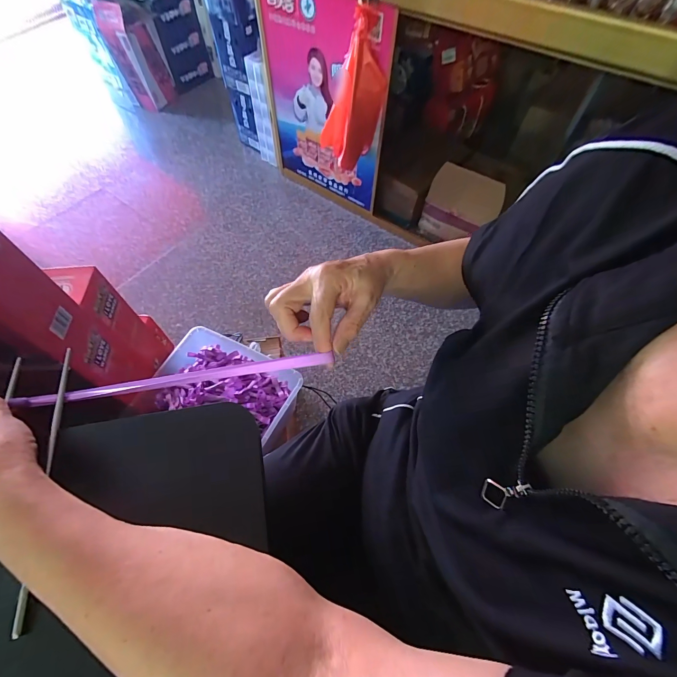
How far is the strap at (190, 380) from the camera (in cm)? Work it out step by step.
Edge pixels: (8, 404), (333, 357)
Physical span ≈ 28.7 cm
Apparent span = √((333 − 8)² + (404 − 357)²) = 328 px
Focal length ≈ 320 px
Depth = focal length × physical span / apparent span = 320 × 28.7 / 328 = 28.0 cm
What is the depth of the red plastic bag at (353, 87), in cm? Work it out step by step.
Edge pixels: (378, 12), (336, 165)
Physical span ≈ 51.7 cm
Apparent span = √((378 − 336)² + (165 − 12)²) = 159 px
Depth = focal length × physical span / apparent span = 320 × 51.7 / 159 = 104.1 cm
